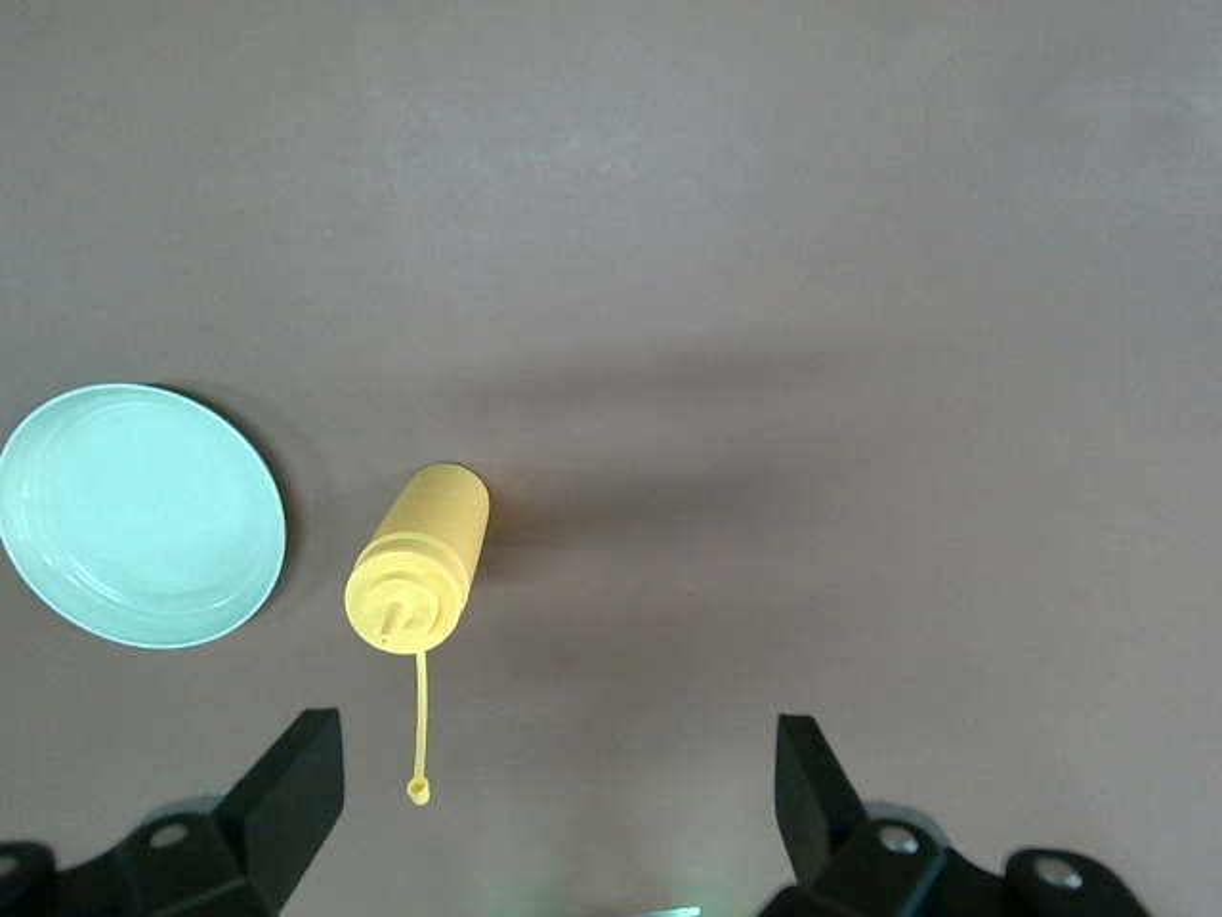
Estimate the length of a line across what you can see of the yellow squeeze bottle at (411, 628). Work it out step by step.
True size: about 5.3 cm
Edges: (348, 614), (446, 636)
Size in pixels = sqrt((446 - 348)^2 + (636 - 614)^2) = 100 px
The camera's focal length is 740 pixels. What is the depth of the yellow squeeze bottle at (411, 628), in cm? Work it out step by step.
Distance from the camera = focal length * true size / size in pixels = 740 * 5.3 / 100 = 39.2 cm
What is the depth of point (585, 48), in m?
0.47
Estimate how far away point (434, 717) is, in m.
0.60
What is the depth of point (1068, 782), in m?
0.64
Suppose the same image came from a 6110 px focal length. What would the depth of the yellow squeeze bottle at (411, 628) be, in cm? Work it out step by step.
Distance from the camera = focal length * true size / size in pixels = 6110 * 5.3 / 100 = 323.8 cm
